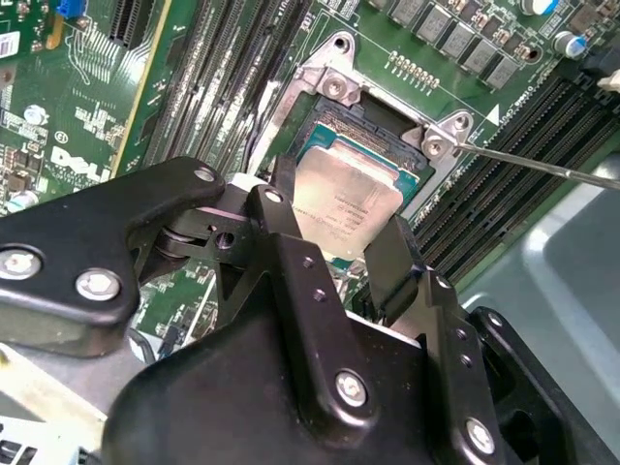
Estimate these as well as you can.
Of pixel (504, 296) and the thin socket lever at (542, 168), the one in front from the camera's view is the thin socket lever at (542, 168).
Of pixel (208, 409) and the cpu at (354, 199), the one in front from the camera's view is pixel (208, 409).
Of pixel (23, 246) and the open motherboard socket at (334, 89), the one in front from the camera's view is pixel (23, 246).
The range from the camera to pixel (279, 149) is 15.9 cm.
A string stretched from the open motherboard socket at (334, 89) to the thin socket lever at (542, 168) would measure 7.4 cm.
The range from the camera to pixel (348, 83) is 13.9 cm.
